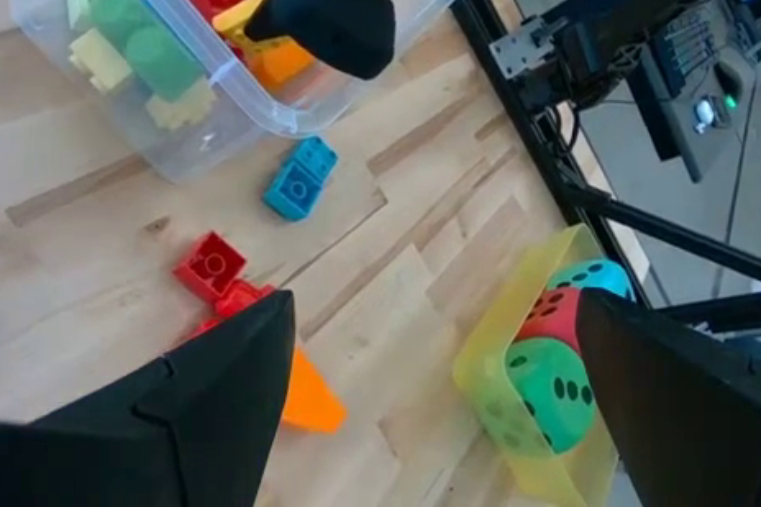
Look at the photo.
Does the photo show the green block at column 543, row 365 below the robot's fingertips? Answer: Yes.
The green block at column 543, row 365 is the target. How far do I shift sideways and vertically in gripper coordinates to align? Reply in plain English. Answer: It's 12.2cm to the right and 22.9cm down.
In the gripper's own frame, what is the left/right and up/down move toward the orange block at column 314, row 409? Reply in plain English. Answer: It's 6.3cm to the left and 18.3cm down.
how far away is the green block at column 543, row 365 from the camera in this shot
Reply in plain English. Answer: It's roughly 47.1cm from the lens.
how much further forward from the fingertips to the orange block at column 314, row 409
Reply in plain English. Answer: I'd say 18.8cm.
